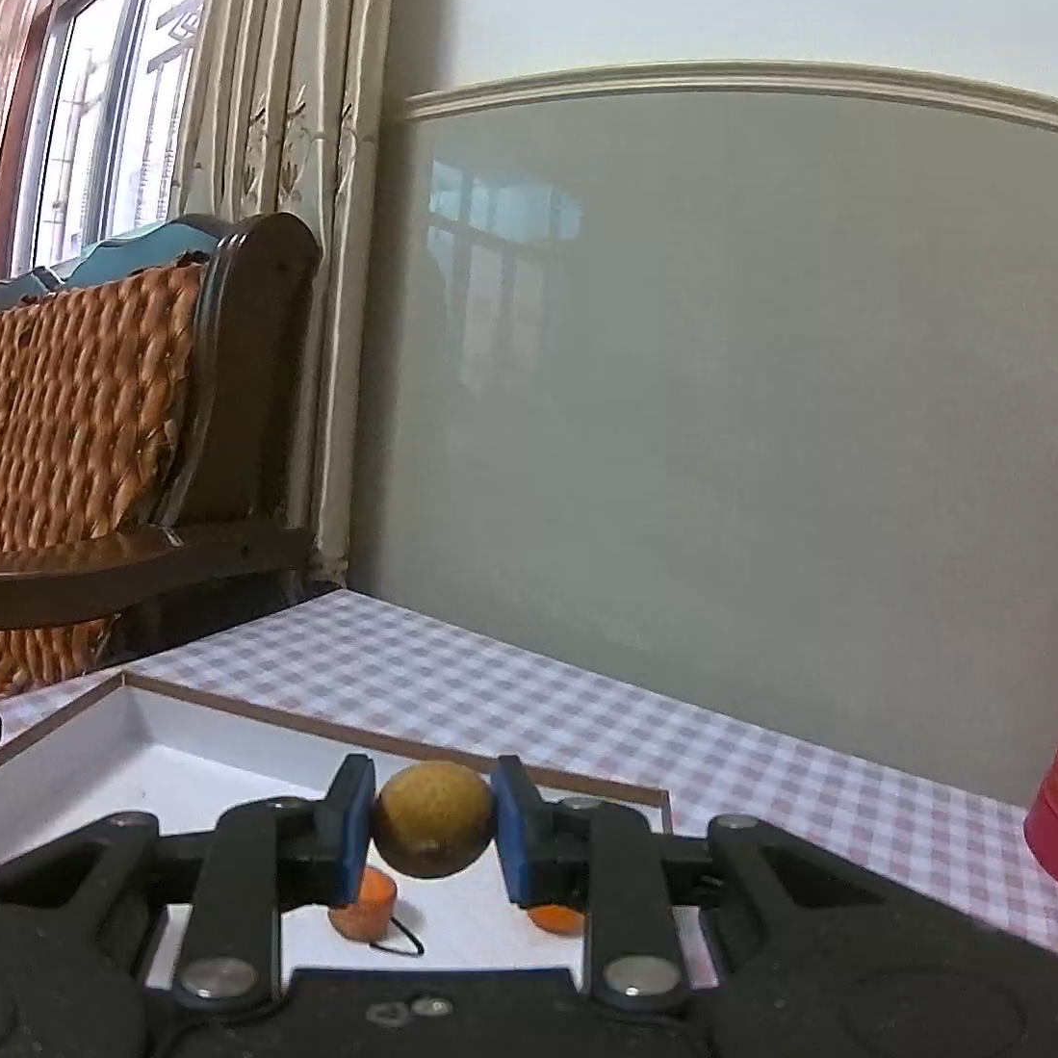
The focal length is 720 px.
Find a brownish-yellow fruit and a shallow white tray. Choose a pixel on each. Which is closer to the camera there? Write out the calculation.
Brownish-yellow fruit: pixel (431, 820), depth ≈ 12.3 cm
Shallow white tray: pixel (180, 755), depth ≈ 41.0 cm
Compare the depths: 12.3 < 41.0
Closer to the camera: brownish-yellow fruit
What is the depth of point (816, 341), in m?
0.478
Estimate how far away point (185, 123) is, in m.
0.738
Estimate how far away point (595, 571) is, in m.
0.639
